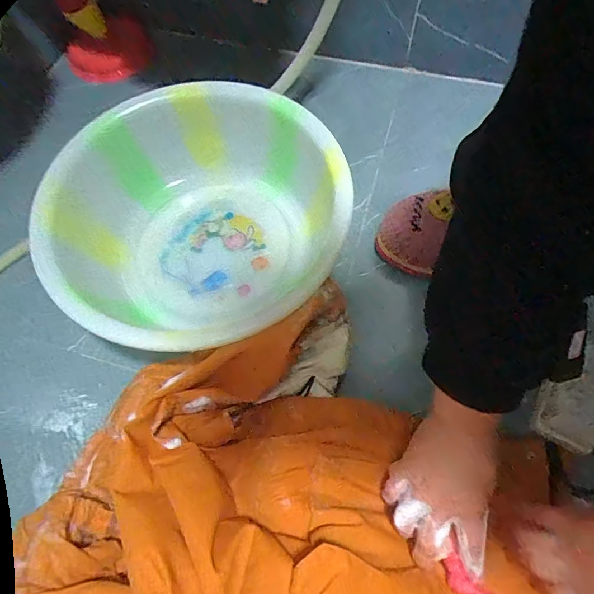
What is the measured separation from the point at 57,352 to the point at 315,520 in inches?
14.93

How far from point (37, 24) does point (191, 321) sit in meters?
0.600

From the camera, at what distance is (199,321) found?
1.756 ft

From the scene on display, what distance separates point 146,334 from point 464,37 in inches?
25.38

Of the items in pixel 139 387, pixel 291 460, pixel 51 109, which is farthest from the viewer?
pixel 51 109

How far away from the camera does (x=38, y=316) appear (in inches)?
21.53

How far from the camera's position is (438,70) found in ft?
2.276

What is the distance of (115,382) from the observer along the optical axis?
530 mm

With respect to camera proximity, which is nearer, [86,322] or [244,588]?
[244,588]

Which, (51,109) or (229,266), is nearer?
(229,266)

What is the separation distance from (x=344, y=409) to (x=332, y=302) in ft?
0.365

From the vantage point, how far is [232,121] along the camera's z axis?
559 mm

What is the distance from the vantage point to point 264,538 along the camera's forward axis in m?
0.348

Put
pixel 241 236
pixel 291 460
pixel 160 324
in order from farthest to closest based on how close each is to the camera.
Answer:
1. pixel 241 236
2. pixel 160 324
3. pixel 291 460

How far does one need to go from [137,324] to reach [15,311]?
175mm

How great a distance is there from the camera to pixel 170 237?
589mm

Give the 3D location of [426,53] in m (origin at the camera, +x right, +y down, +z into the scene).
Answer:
(0.204, -0.383, 0.672)

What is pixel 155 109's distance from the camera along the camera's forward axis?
0.548 meters

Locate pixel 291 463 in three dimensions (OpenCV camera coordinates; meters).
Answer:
(-0.005, 0.162, 0.415)

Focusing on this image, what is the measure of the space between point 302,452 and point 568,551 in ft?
0.752

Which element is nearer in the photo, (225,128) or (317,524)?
(317,524)

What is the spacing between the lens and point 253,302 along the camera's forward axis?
0.538 meters

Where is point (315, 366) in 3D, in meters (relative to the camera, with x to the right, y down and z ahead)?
(0.020, 0.074, 0.451)
